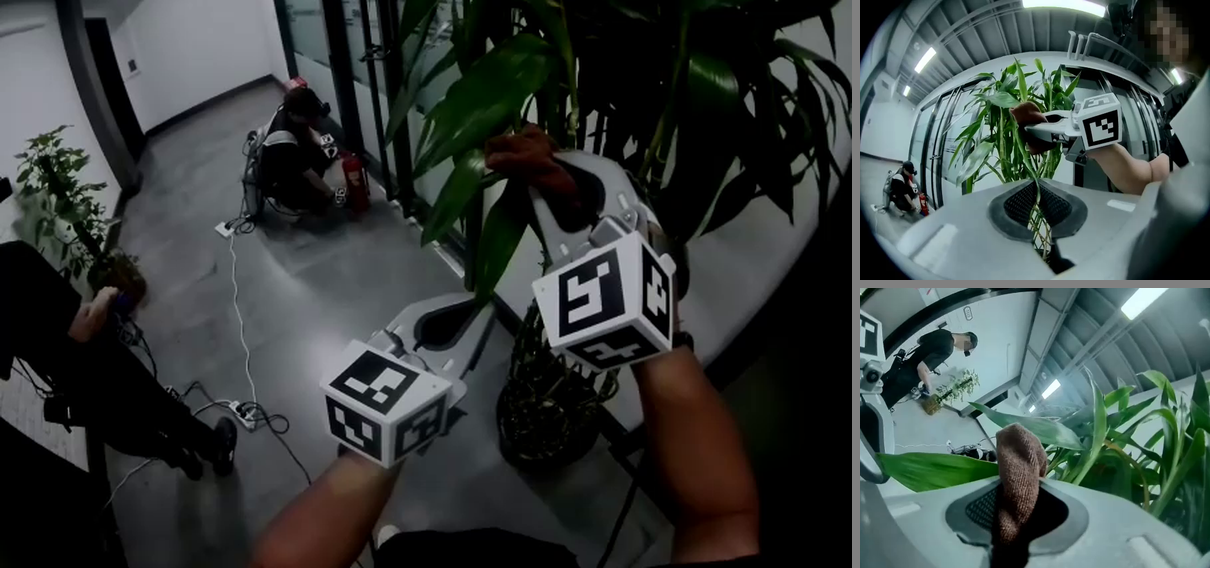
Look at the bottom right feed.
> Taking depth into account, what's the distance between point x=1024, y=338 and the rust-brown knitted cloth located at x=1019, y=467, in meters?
3.295 m
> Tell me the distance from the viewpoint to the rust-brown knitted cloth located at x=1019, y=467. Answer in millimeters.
82 mm
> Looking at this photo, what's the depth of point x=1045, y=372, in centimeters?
295.1 cm
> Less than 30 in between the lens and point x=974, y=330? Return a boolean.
false
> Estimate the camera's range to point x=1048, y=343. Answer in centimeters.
182.4 cm
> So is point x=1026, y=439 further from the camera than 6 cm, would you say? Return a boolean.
true
